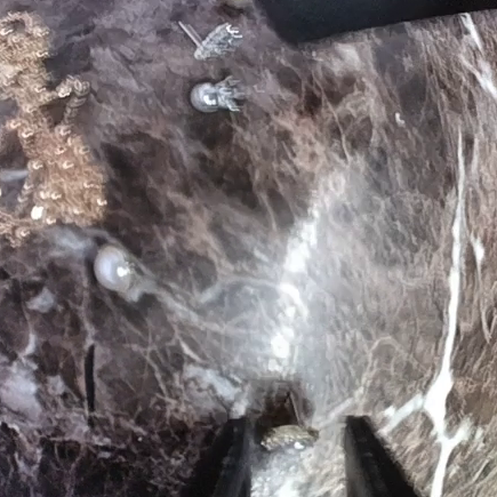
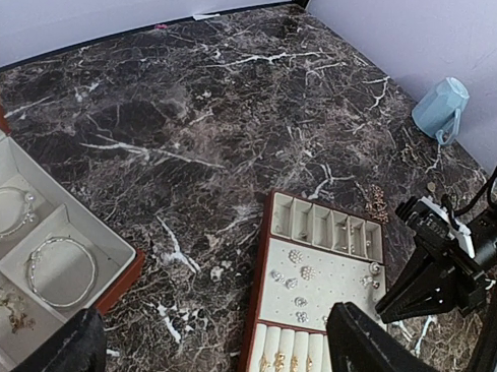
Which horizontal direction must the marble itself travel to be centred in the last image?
right
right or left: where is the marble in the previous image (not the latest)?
right
